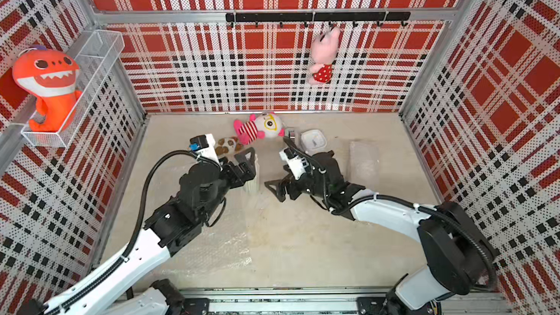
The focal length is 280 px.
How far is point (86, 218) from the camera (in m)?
0.893
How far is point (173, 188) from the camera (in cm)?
51.7
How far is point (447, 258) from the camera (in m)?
0.442
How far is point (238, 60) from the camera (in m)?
1.080
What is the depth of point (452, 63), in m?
0.971
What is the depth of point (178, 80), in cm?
115.1
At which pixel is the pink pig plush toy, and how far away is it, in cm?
(324, 47), 92.6 cm
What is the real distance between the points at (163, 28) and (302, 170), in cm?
68.6
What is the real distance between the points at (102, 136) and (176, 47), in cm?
41.7
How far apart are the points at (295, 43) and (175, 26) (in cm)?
42.7
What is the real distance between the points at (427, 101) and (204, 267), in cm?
103.6
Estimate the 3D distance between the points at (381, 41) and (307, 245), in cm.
76.8
